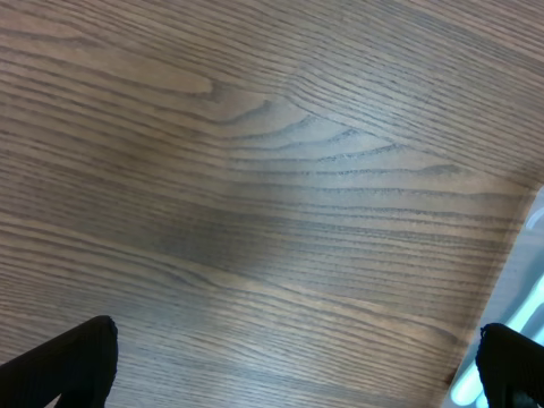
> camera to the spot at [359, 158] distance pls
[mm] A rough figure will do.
Approximately 258 millimeters.
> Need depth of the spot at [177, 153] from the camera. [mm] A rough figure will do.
Around 251 millimeters.
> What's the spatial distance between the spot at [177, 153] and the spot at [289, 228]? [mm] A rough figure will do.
The distance is about 92 millimeters.
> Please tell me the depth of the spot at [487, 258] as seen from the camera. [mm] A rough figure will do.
I'd say 276 millimeters.
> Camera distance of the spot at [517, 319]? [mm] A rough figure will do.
Looks like 285 millimeters.
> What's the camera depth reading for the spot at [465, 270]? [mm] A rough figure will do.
276 millimeters or so.
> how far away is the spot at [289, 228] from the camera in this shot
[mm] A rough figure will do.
Depth: 263 millimeters.
